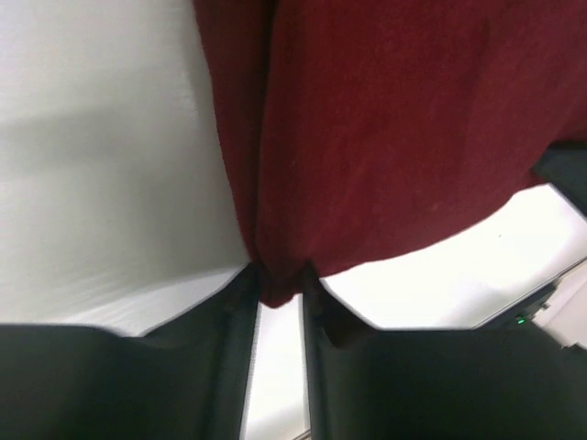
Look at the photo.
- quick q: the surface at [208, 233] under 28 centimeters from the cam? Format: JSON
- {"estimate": true}
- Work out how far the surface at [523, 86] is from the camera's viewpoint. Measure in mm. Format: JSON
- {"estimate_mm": 158}
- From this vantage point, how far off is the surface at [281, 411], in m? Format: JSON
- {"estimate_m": 0.279}
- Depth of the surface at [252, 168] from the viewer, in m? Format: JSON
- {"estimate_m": 0.114}
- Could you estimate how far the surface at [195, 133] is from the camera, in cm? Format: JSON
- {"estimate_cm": 10.2}
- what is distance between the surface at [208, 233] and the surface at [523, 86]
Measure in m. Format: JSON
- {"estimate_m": 0.150}
